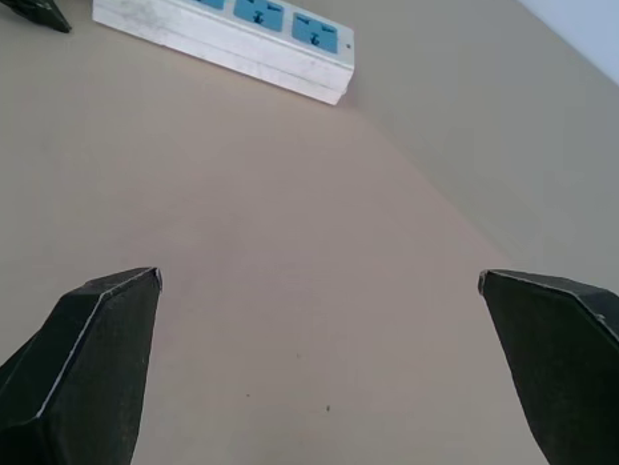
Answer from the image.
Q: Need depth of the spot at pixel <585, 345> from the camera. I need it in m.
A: It's about 0.074 m away.
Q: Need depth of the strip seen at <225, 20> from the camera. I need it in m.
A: It's about 0.323 m away.
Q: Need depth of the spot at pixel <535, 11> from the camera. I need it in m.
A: It's about 0.743 m away.
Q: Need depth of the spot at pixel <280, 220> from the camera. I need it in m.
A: It's about 0.304 m away.
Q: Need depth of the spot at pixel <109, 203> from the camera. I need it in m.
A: It's about 0.260 m away.
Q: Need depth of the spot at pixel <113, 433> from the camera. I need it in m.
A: It's about 0.074 m away.
